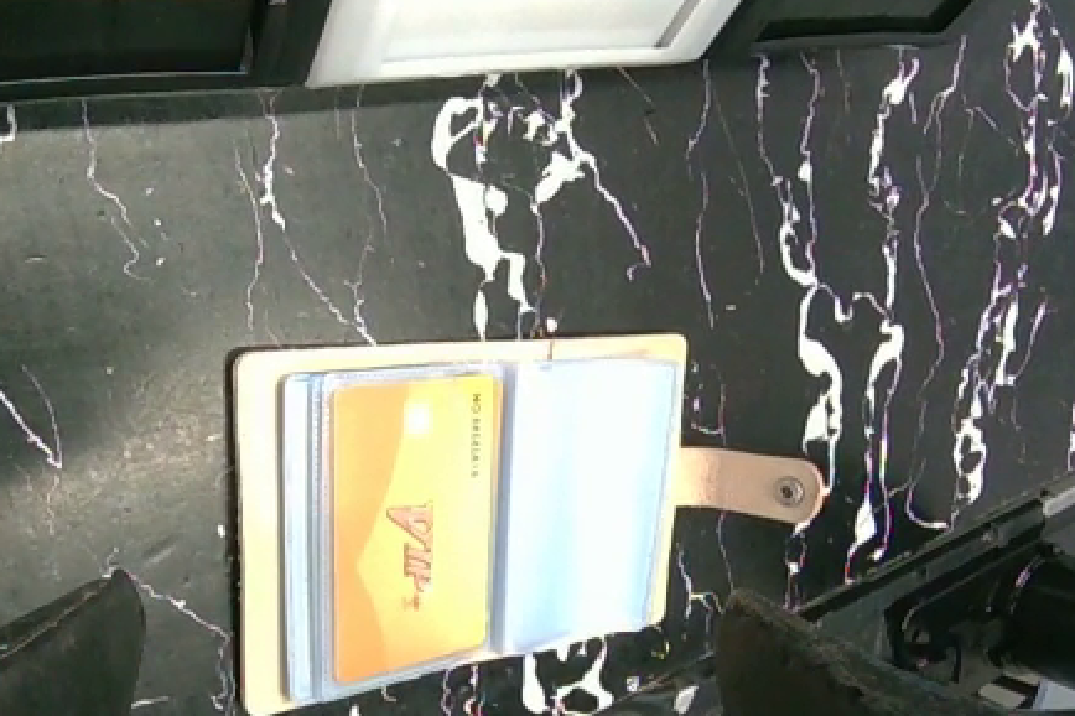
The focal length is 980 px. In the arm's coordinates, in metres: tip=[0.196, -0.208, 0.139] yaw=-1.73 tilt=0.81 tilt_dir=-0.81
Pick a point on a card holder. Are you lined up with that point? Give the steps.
Card holder: pixel (268, 526)
Going straight down, the gripper lands at: (171, 449)
Offset right in the image ≈ 0.023 m
Offset up in the image ≈ -0.023 m
Image right, in the arm's axes = (cos(yaw), sin(yaw)) = (cos(-1.73), sin(-1.73)) = (-0.159, -0.987)
Image up, in the arm's axes = (-sin(yaw), cos(yaw)) = (0.987, -0.159)
Move = offset right × image right + offset up × image up = 0.023 × (-0.159, -0.987) + (-0.023) × (0.987, -0.159) = (-0.026, -0.019) m
New position = tip + move = (0.196, -0.208) + (-0.026, -0.019) = (0.170, -0.227) m
Length of the move = √((-0.026)² + (-0.019)²) = 0.032 m
Lined up (within 0.02 m)? 0.032 ≥ 0.02, so no
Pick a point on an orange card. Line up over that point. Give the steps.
Orange card: pixel (412, 526)
Going straight down, the gripper lands at: (171, 449)
Offset right in the image ≈ 0.064 m
Offset up in the image ≈ -0.027 m
Image right, in the arm's axes = (cos(yaw), sin(yaw)) = (cos(-1.73), sin(-1.73)) = (-0.159, -0.987)
Image up, in the arm's axes = (-sin(yaw), cos(yaw)) = (0.987, -0.159)
Move = offset right × image right + offset up × image up = 0.064 × (-0.159, -0.987) + (-0.027) × (0.987, -0.159) = (-0.037, -0.059) m
New position = tip + move = (0.196, -0.208) + (-0.037, -0.059) = (0.159, -0.267) m
Length of the move = √((-0.037)² + (-0.059)²) = 0.070 m
Lined up already (within 0.02 m)? 0.070 ≥ 0.02, so no
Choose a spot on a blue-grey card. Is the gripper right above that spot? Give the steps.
Blue-grey card: pixel (585, 496)
Going straight down, the gripper lands at: (171, 449)
Offset right in the image ≈ 0.128 m
Offset up in the image ≈ -0.028 m
Image right, in the arm's axes = (cos(yaw), sin(yaw)) = (cos(-1.73), sin(-1.73)) = (-0.159, -0.987)
Image up, in the arm's axes = (-sin(yaw), cos(yaw)) = (0.987, -0.159)
Move = offset right × image right + offset up × image up = 0.128 × (-0.159, -0.987) + (-0.028) × (0.987, -0.159) = (-0.048, -0.122) m
New position = tip + move = (0.196, -0.208) + (-0.048, -0.122) = (0.148, -0.330) m
Length of the move = √((-0.048)² + (-0.122)²) = 0.131 m
Lined up (within 0.02 m)? 0.131 ≥ 0.02, so no
